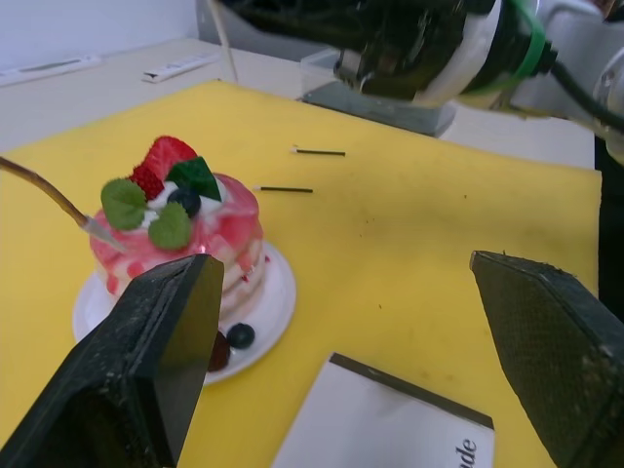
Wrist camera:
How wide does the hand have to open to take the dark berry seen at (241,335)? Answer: That'd be about 0.6 in.
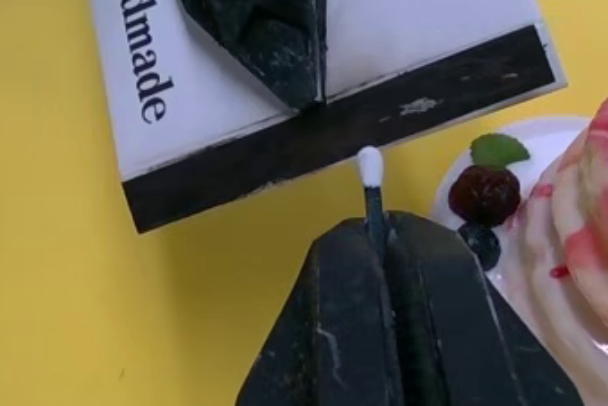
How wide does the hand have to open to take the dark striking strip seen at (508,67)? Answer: That'd be about 0.4 in.
